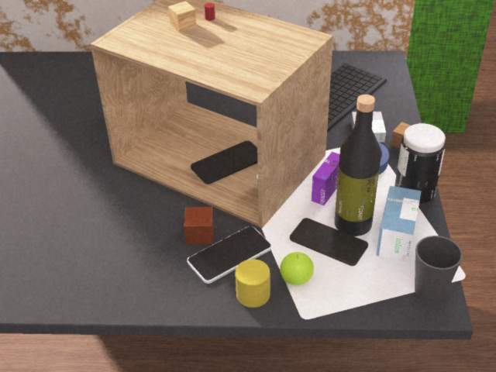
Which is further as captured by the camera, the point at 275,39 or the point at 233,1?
the point at 233,1

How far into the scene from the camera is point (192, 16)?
141.6cm

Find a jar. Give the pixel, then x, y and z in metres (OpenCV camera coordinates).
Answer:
(421, 160), at (0.338, -0.051, 1.391)

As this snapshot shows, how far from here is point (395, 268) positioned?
1.34m

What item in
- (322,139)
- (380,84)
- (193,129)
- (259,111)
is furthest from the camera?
(380,84)

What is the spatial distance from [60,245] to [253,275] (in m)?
0.41

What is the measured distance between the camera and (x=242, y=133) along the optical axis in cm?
165.4

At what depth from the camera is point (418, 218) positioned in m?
1.44

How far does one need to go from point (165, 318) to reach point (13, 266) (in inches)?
13.05

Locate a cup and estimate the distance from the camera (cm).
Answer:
(432, 277), 122.5 cm

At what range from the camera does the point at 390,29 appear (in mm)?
1884

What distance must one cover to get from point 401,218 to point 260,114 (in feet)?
1.10

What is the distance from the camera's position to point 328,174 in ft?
4.73

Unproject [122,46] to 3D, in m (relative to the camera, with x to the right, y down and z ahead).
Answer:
(-0.244, -0.270, 1.383)

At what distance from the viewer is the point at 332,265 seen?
135.4 cm

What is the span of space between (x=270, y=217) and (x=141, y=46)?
42.4cm

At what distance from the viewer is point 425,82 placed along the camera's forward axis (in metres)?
2.99

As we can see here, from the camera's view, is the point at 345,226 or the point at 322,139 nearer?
the point at 345,226

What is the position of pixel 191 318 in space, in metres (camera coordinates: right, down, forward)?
(-0.101, 0.235, 1.269)
